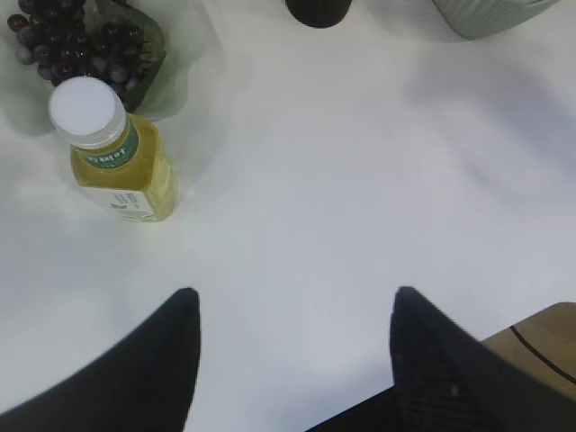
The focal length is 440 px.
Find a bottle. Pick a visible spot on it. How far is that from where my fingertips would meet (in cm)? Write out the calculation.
Where the fingertips would meet: at (297, 317), depth ≈ 12.0 cm
Bottle: at (121, 164), depth ≈ 31.2 cm
Ahead = object depth - fingertip depth = 31.2 - 12.0 = 19.2 cm
Right of the fingertips ≈ -12.0 cm
Down from the fingertips ≈ -5.7 cm
Total distance = √(ahead² + right² + down²) = √(19.2² + (-12.0)² + (-5.7)²) = 23.3 cm
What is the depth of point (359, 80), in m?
0.53
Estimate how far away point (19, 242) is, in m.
0.43
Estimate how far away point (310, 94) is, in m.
0.51
